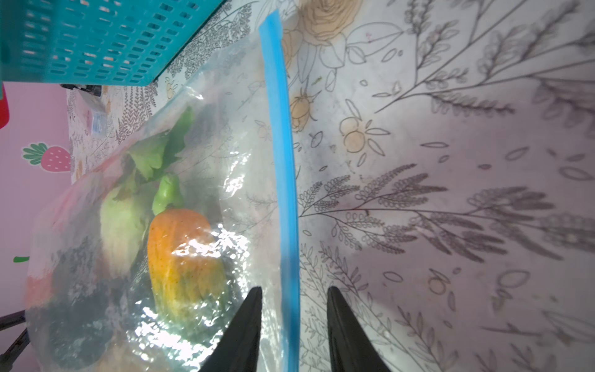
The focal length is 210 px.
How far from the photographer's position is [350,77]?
0.105m

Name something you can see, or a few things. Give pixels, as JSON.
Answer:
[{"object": "white radish", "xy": [119, 225]}, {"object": "light-blue zipper", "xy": [279, 129]}, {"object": "orange-green cucumber", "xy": [183, 257]}]

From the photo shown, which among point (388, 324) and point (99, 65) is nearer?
point (388, 324)

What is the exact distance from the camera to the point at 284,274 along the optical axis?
0.125 m

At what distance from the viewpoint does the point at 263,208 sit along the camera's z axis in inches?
5.55

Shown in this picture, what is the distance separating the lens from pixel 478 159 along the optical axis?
0.253 ft

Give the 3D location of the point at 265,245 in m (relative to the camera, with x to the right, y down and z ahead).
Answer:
(-0.019, 0.040, 0.139)

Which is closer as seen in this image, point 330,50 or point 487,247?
point 487,247

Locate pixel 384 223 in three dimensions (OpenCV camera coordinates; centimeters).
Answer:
(4.2, 1.8, 9.7)

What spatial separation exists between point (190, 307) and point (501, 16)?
0.197 m

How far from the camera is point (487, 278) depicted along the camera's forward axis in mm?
76

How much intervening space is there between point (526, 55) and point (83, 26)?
23.6 centimetres

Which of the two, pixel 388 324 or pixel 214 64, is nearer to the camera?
pixel 388 324

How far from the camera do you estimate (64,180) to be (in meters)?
0.570

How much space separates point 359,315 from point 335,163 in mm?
73

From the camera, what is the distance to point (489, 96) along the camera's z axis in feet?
0.246

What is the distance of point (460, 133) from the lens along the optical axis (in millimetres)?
80

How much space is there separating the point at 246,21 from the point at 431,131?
0.138 metres
